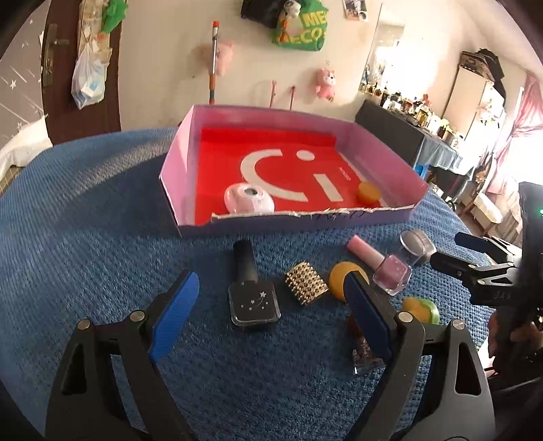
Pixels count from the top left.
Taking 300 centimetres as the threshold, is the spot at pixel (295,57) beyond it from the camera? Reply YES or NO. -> NO
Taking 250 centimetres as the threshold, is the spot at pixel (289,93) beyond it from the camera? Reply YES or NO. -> NO
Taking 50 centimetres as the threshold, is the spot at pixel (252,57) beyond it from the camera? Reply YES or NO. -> YES
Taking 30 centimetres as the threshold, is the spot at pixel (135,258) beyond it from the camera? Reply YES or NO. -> NO
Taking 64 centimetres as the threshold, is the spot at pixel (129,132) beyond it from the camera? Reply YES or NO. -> NO
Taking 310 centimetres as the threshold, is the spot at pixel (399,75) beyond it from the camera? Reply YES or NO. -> NO
